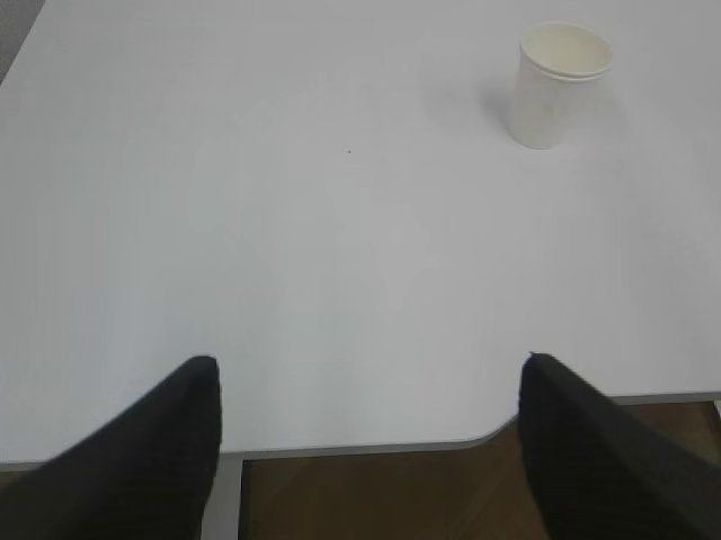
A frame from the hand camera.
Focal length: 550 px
From this vantage point, how far off is the surface at (37, 304)? Answer in a sentence.
Seen from the camera, the surface at (37, 304) lies at a depth of 396 millimeters.
Is the cup at (559, 83) nearer than 1000 millimeters to the camera or not? Write 1 for yes and 0 for no.
1
Does the surface at (194, 469) fall at a range of less than 45 millimeters from the camera? Write 1 for yes and 0 for no.
0
